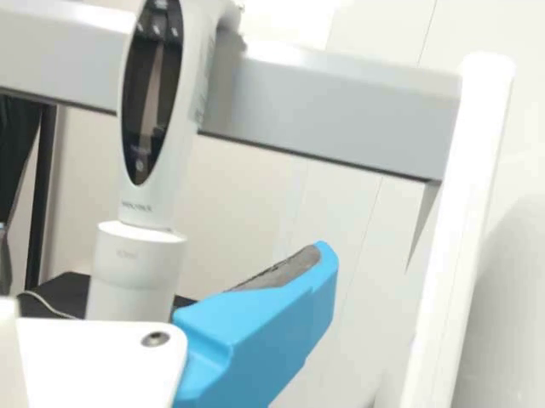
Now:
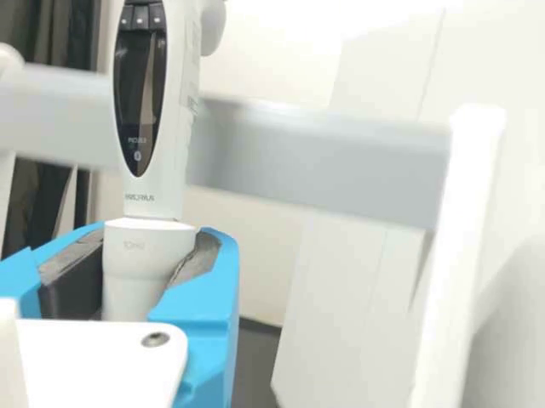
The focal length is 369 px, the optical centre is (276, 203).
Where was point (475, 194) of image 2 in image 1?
[484, 141]
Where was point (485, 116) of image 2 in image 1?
[496, 63]
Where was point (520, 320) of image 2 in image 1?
[513, 281]
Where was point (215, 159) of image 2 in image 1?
[211, 100]
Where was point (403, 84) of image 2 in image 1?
[397, 52]
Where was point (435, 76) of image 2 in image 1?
[432, 41]
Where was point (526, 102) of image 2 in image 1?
[526, 63]
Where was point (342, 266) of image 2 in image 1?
[327, 240]
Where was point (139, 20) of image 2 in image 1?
moved
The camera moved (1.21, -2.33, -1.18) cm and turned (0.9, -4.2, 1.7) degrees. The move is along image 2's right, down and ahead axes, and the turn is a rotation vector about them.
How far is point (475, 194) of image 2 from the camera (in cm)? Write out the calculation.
Match in image 1: (484, 141)
Lens distortion: small
Without the rotation = (484, 141) rotated by (-0.9, 4.2, -1.7) degrees = (519, 137)
Disparity in y = 137 − 194 = -57 px
Pixels from centre = 137 − 203 = -66 px
Depth = (focal length × move down − pixels from centre × move ahead) ÷ disparity = (369 × (-2.33) − (-66) × (-1.18)) ÷ (-57) = (-859.77 − 77.88) ÷ (-57) = -937.65 ÷ (-57) = 16.4 cm
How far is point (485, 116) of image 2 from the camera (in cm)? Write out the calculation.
Match in image 1: (496, 63)
Lens distortion: small
Without the rotation = (496, 63) rotated by (-0.9, 4.2, -1.7) degrees = (528, 56)
Disparity in y = 56 − 116 = -60 px
Pixels from centre = 56 − 203 = -147 px
Depth = (focal length × move down − pixels from centre × move ahead) ÷ disparity = (369 × (-2.33) − (-147) × (-1.18)) ÷ (-60) = (-859.77 − 173.46) ÷ (-60) = -1033.23 ÷ (-60) = 17.2 cm
